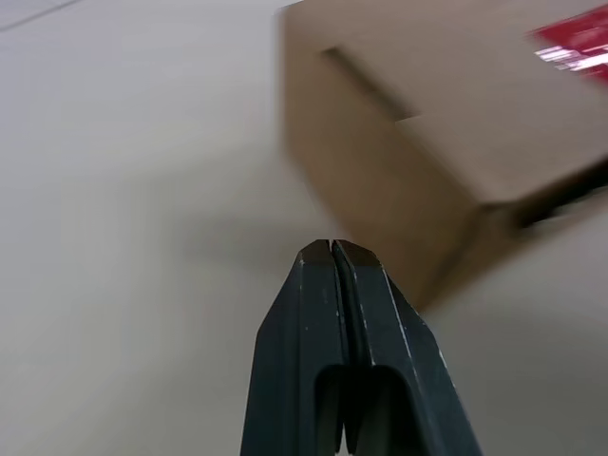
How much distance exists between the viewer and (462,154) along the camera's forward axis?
0.072m

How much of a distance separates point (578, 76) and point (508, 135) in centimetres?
3.1

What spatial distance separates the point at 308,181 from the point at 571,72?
0.272 feet

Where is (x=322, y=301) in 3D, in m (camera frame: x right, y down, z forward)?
(0.003, 0.012, 0.064)

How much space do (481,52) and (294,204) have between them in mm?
73

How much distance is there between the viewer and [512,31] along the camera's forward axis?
3.77 inches

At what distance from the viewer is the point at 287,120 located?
0.448 ft

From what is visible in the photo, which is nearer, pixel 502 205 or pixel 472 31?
pixel 502 205

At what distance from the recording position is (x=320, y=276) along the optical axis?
7.0cm

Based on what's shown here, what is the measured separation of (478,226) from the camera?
0.071 metres

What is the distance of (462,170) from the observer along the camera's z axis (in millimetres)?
70

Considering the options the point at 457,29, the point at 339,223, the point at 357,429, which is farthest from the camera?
the point at 339,223

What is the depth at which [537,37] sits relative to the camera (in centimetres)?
9.4

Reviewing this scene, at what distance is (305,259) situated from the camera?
0.076 meters

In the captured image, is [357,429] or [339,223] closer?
[357,429]

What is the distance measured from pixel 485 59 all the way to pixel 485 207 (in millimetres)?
41

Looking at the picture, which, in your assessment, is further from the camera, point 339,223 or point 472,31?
point 339,223

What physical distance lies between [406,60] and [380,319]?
0.200 ft

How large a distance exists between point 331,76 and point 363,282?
2.13 inches

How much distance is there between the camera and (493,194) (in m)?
0.067

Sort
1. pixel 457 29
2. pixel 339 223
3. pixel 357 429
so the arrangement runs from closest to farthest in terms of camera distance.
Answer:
pixel 357 429 < pixel 457 29 < pixel 339 223

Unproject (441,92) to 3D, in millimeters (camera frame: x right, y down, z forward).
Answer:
(29, -29, 80)

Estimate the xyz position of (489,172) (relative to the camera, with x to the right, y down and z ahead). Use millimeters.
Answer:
(35, -11, 70)
